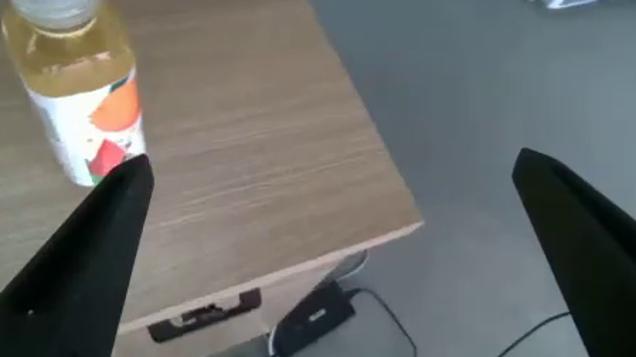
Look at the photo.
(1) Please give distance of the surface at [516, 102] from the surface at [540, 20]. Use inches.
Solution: 18.1 in
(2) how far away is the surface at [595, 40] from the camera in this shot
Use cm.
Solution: 191.3 cm
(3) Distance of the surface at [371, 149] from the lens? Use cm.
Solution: 45.0 cm
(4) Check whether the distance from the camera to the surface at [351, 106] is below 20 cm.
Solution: no
